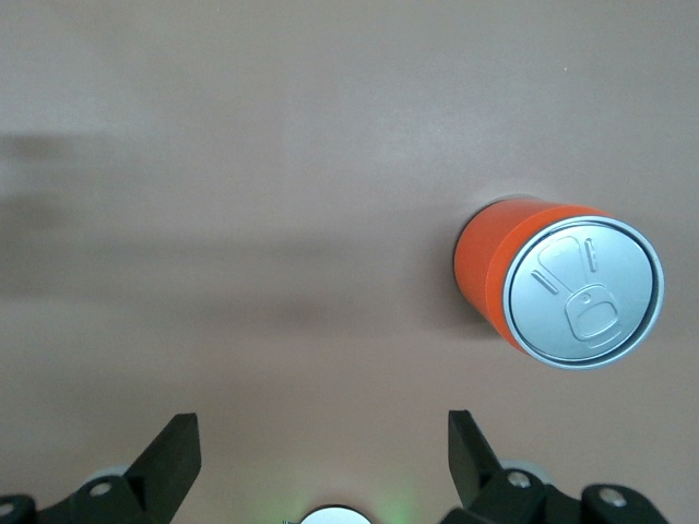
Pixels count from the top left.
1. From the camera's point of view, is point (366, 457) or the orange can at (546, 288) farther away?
Point (366, 457) sits farther back.
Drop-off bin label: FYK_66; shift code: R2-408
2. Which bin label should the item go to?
It should go to the bin labelled FYK_66.
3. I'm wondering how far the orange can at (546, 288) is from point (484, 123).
The distance is about 272 millimeters.
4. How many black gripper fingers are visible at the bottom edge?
There are two black gripper fingers.
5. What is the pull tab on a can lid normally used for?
It's used to open the can so you can drink what's inside.
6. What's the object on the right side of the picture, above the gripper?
It's an orange drink can with a silver lid, seen from above.
